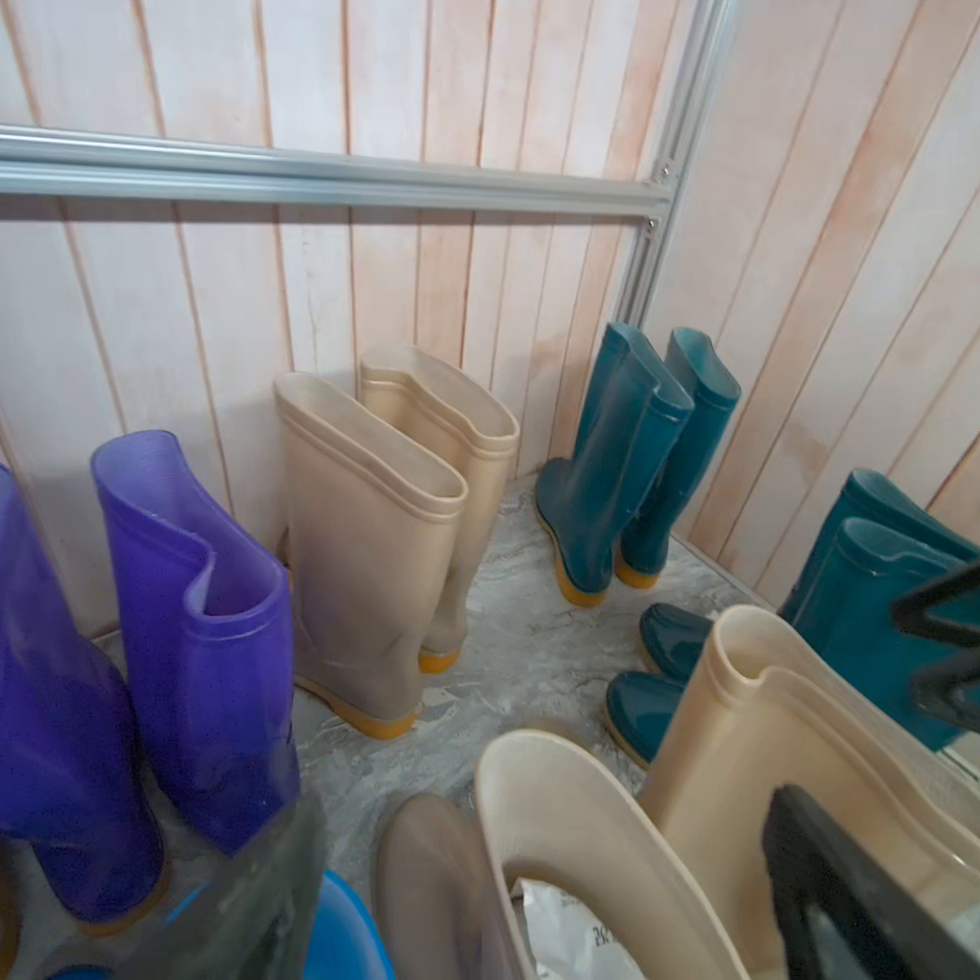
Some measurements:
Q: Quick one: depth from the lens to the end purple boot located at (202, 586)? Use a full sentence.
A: From the viewpoint of this photo, the end purple boot located at (202, 586) is 245 mm away.
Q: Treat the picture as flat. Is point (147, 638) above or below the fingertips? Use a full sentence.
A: Point (147, 638) appears above the fingertips in the picture.
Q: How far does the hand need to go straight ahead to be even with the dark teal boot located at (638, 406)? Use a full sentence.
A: Along the gripper's pointing direction, the dark teal boot located at (638, 406) lies ahead of the fingertips by 427 mm.
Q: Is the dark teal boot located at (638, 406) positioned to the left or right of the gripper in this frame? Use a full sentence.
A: In this image, the dark teal boot located at (638, 406) sits on the gripper's right.
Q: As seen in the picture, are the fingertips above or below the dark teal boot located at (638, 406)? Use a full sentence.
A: The fingertips appear below the dark teal boot located at (638, 406) in the picture.
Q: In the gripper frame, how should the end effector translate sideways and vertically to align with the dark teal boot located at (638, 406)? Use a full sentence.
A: The alignment correction needed for the dark teal boot located at (638, 406) in the gripper frame is 86 mm right and 68 mm down.
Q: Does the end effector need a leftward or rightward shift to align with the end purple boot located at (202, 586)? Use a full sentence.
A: To reach the end purple boot located at (202, 586), the hand has to go left.
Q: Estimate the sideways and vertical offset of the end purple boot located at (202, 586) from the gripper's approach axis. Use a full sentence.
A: The alignment correction needed for the end purple boot located at (202, 586) in the gripper's own frame is 153 mm left and 54 mm down.
